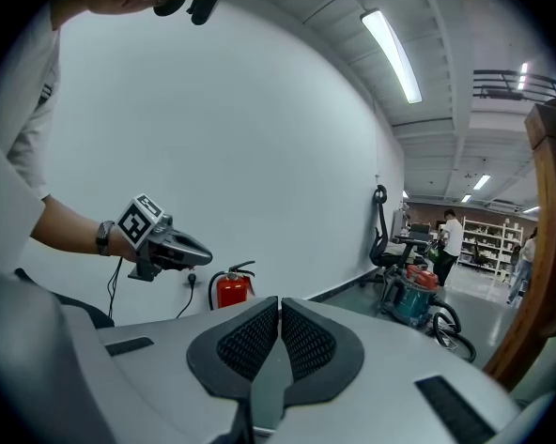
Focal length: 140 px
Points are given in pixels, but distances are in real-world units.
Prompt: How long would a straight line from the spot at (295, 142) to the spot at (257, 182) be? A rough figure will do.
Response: About 35 centimetres

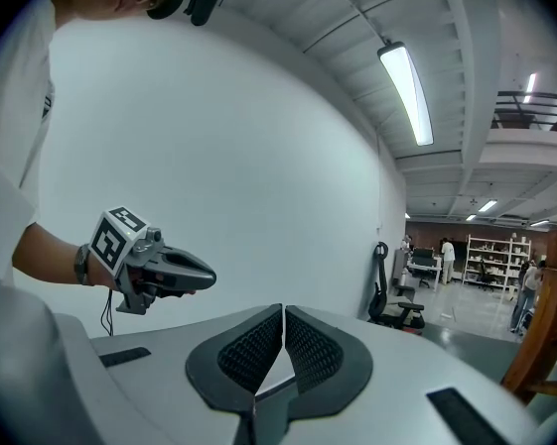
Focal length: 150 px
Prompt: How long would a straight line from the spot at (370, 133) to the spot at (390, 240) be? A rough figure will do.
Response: About 153 centimetres

